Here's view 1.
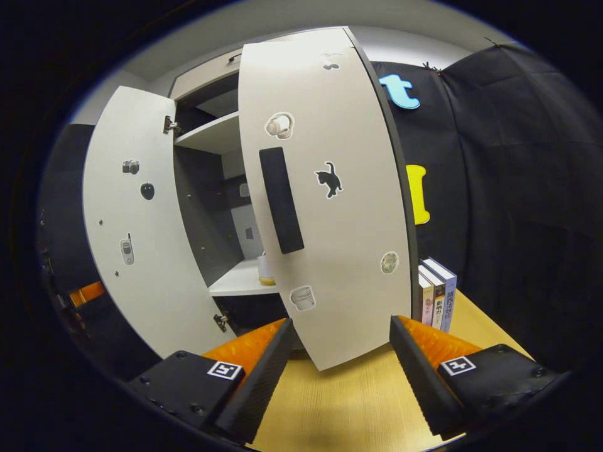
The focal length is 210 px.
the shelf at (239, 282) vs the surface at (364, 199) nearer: The surface at (364, 199)
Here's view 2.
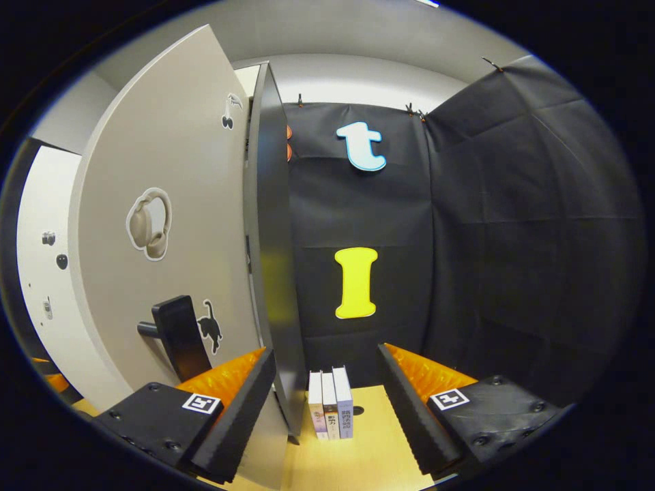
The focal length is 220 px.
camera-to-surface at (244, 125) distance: 29 centimeters
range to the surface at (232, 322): 23 centimeters
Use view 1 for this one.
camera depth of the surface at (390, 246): 36 centimeters
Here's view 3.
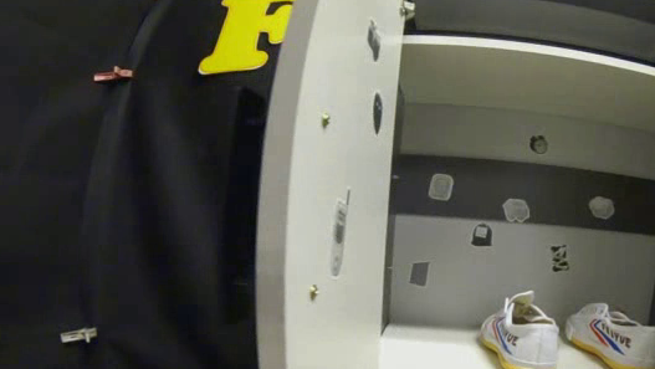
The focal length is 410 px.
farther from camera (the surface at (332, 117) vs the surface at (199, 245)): The surface at (199, 245)
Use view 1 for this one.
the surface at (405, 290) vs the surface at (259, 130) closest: The surface at (259, 130)
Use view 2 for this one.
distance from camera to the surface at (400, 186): 87 centimeters
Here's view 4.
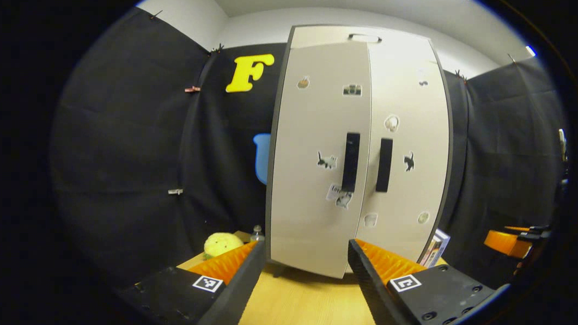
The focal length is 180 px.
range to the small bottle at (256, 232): 65 centimeters
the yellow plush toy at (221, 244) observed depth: 58 centimeters
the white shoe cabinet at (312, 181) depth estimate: 39 centimeters
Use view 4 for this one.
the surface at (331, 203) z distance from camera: 37 centimeters
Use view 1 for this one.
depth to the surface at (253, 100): 26 centimeters
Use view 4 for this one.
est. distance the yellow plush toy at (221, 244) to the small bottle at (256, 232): 16 centimeters
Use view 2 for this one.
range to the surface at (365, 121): 86 centimeters
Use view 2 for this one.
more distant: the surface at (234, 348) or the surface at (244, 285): The surface at (244, 285)
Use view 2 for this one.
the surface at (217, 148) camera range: 21 centimeters
